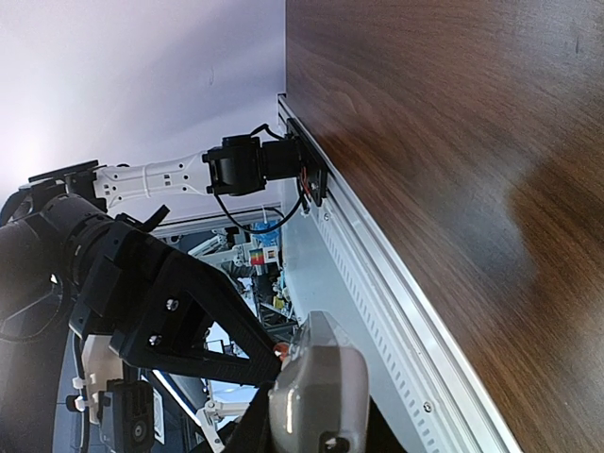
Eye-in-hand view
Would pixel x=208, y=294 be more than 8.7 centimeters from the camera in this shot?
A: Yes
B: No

A

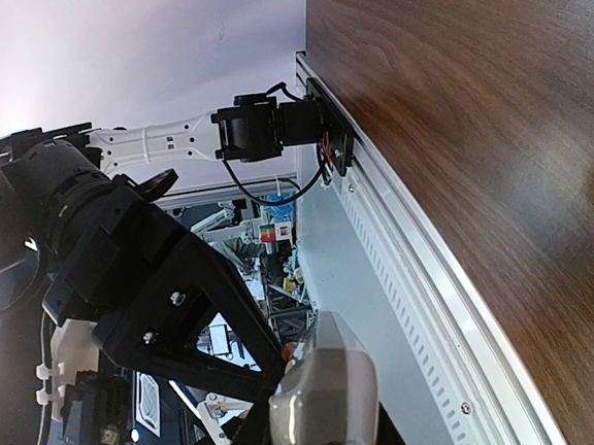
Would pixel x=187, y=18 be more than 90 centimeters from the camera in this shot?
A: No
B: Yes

A

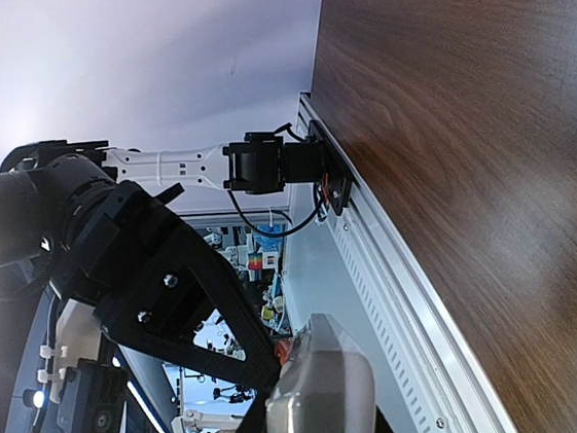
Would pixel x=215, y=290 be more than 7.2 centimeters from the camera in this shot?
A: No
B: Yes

B

